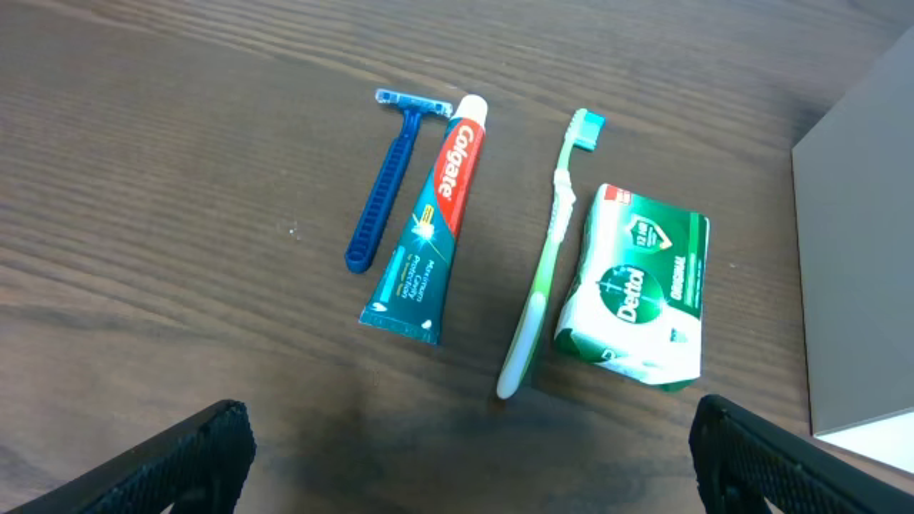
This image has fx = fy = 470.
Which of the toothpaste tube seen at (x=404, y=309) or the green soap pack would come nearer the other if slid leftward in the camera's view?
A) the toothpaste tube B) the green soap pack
B
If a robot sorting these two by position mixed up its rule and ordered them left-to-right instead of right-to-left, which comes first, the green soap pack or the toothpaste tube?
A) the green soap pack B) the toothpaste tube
B
